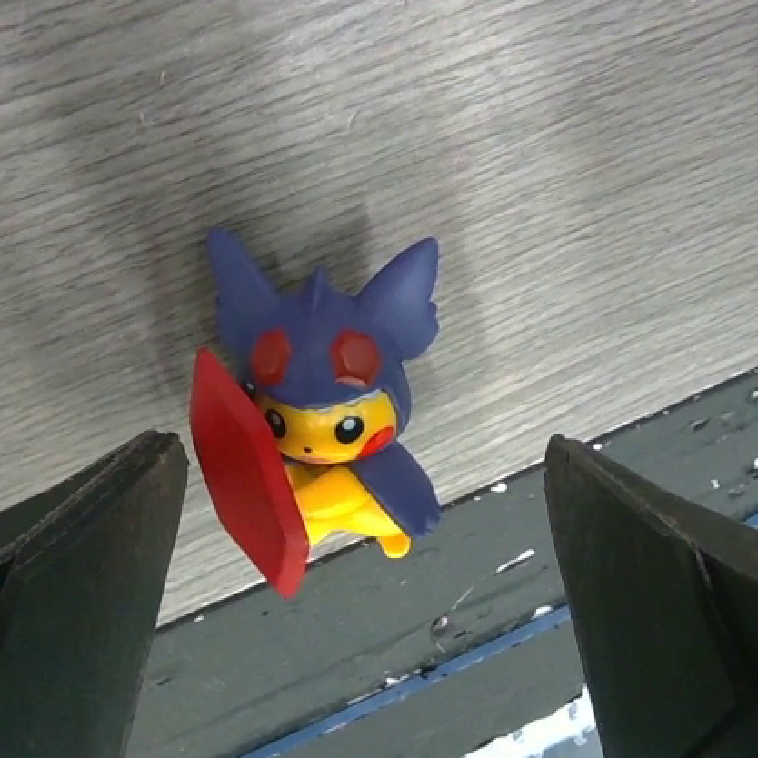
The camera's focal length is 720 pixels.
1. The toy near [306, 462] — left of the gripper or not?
yes
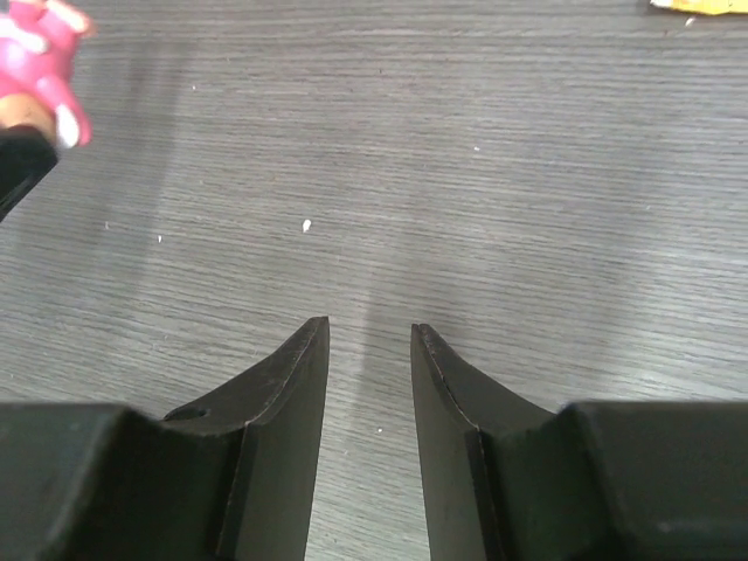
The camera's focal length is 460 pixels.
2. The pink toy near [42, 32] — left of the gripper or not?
yes
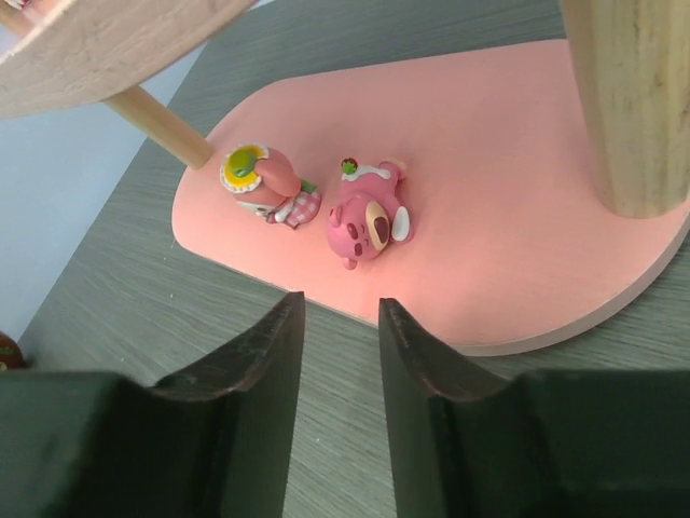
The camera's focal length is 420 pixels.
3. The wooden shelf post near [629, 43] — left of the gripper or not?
no
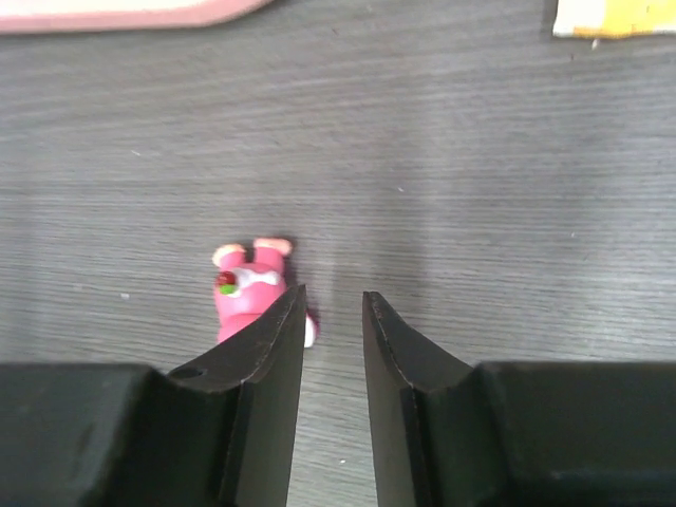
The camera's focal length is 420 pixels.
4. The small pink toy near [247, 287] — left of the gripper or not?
yes
